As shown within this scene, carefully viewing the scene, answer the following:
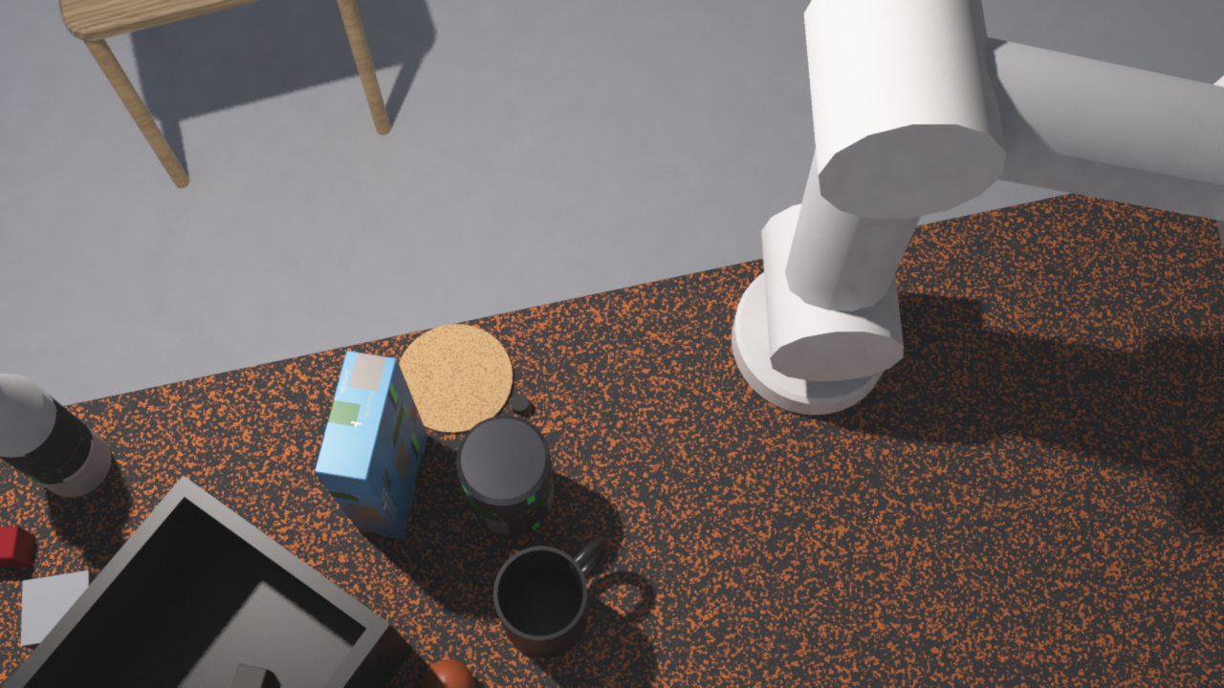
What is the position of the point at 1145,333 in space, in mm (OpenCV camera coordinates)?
(495, -10, 1087)

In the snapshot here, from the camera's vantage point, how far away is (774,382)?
1024 millimetres

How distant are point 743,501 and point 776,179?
1.259 m

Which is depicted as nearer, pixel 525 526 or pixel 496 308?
pixel 525 526

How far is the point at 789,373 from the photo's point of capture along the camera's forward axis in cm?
98.5

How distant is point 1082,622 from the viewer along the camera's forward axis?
0.982m

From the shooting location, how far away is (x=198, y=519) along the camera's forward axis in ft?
3.055

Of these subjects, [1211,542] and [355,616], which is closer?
[355,616]

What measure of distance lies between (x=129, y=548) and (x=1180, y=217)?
3.239 feet

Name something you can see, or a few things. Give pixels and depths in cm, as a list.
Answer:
- mug (546, 597): 97.8 cm
- can (507, 475): 90.9 cm

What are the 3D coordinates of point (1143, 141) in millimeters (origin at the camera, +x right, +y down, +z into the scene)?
(319, -122, 704)

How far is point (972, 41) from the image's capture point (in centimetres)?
67.6

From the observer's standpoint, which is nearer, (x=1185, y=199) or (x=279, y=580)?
(x=1185, y=199)

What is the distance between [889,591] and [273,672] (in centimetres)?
51.4

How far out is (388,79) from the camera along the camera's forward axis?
2.252 meters

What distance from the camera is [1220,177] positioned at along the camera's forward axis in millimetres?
722

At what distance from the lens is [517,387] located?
1.055 m

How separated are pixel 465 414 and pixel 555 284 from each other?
3.483 ft
